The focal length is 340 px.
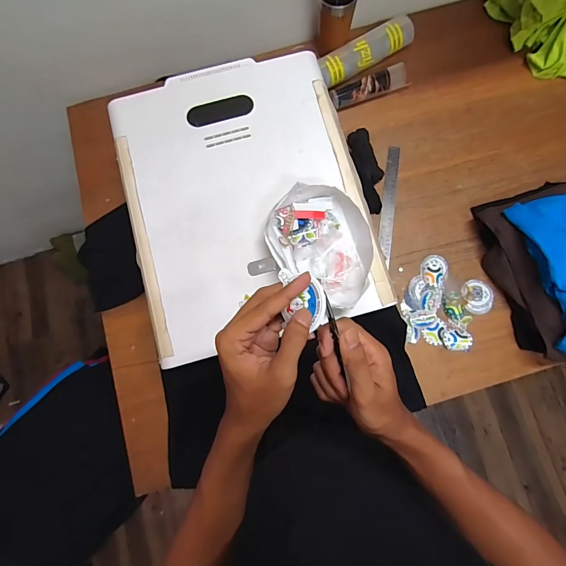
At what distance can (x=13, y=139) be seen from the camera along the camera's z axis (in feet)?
4.154

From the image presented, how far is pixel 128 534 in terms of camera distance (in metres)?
1.311

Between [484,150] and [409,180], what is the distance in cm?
19.7

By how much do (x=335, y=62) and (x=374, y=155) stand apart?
0.227 m

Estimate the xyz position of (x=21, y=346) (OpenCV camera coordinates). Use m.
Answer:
(-1.149, 0.276, 1.515)

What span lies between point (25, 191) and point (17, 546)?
1191 millimetres

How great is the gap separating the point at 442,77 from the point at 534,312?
60.7cm

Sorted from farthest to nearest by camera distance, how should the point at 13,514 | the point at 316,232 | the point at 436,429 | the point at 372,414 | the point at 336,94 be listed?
the point at 436,429 → the point at 13,514 → the point at 336,94 → the point at 316,232 → the point at 372,414

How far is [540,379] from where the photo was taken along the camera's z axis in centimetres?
142.7

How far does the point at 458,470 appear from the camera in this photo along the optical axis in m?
0.340

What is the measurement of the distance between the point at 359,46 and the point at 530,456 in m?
1.643

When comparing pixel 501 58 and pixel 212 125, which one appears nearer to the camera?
pixel 212 125

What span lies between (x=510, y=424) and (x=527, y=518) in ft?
4.400

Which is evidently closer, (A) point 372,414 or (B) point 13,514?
(A) point 372,414

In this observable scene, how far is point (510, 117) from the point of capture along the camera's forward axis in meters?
0.786

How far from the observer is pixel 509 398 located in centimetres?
143.1

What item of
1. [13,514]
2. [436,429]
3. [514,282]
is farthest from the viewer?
[436,429]

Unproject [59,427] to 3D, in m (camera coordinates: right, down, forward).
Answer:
(-0.617, 0.397, 0.956)

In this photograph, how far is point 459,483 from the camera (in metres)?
0.340

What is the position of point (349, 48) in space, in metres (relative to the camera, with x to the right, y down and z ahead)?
(0.154, -0.544, 0.782)

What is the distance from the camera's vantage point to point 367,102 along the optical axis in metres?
0.818

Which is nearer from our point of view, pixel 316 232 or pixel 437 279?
pixel 316 232

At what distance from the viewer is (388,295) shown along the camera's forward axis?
22.22 inches
